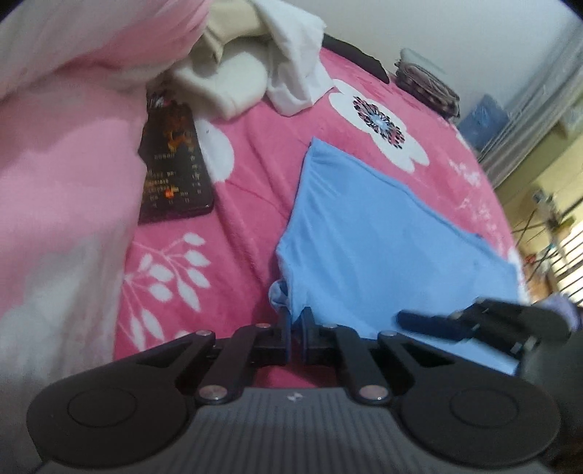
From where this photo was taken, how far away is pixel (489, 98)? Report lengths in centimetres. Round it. 133 cm
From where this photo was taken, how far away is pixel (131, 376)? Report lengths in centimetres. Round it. 6 cm
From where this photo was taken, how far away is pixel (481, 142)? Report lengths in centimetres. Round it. 153 cm
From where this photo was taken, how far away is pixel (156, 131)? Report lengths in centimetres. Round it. 24 cm
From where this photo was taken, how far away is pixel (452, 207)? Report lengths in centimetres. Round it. 44 cm
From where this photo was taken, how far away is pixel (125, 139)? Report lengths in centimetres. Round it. 15 cm
